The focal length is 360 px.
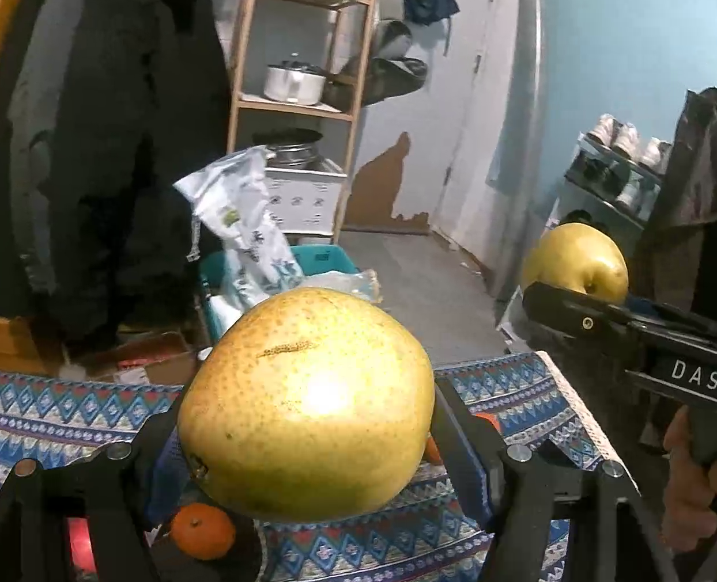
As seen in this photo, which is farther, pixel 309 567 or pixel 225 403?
pixel 309 567

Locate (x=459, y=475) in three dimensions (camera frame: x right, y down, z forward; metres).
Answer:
(0.025, 0.044, 0.074)

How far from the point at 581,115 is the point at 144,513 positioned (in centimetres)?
166.5

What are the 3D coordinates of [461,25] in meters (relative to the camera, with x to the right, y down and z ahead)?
(0.583, -1.355, 1.392)

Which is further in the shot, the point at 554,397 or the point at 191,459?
the point at 554,397

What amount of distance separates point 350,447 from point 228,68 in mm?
1030

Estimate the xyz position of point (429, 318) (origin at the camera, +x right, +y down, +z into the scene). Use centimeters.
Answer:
(28.7, 11.0, 140.0)

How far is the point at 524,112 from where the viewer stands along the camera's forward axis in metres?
1.402

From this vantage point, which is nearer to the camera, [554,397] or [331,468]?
[331,468]

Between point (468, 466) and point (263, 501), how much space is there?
0.046 meters

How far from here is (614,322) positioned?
0.357 feet

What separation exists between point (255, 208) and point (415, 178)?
54.54 inches

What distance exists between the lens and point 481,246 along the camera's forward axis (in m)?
1.873

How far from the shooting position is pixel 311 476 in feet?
0.206

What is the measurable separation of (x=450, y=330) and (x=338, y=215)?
731 millimetres

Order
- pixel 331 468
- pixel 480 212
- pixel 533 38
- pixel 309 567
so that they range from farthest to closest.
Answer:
pixel 480 212, pixel 533 38, pixel 309 567, pixel 331 468

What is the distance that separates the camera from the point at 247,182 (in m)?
0.625

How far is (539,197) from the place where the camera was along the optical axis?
1.439 meters

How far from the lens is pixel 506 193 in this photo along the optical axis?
5.515ft

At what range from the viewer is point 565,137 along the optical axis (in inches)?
49.17

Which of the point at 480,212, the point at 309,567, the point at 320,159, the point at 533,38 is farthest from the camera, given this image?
the point at 480,212

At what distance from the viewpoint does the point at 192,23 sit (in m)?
0.556

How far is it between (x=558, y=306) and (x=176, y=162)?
0.601m
